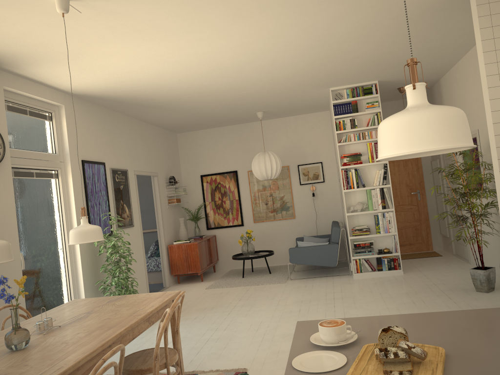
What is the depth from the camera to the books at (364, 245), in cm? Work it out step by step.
Opposite edges: (353, 245), (373, 244)
Actual size across the line of sight ~ 30.1 cm
Size in the image = sqrt((373 - 353)**2 + (245 - 244)**2) = 20 px
Focal length ~ 430 px
Depth = focal length * actual size / size in the image = 430 * 30.1 / 20 = 647.1 cm
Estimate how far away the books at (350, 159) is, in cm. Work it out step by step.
Opposite edges: (342, 160), (361, 158)
Actual size across the line of sight ~ 28.5 cm
Size in the image = sqrt((361 - 342)**2 + (160 - 158)**2) = 19 px
Depth = focal length * actual size / size in the image = 430 * 28.5 / 19 = 645.0 cm
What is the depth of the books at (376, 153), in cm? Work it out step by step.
Opposite edges: (375, 142), (376, 161)
Actual size across the line of sight ~ 29.4 cm
Size in the image = sqrt((376 - 375)**2 + (161 - 142)**2) = 19 px
Depth = focal length * actual size / size in the image = 430 * 29.4 / 19 = 665.4 cm
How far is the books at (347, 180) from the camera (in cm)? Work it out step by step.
Opposite edges: (346, 170), (348, 189)
Actual size across the line of sight ~ 30.1 cm
Size in the image = sqrt((348 - 346)**2 + (189 - 170)**2) = 19 px
Depth = focal length * actual size / size in the image = 430 * 30.1 / 19 = 681.2 cm
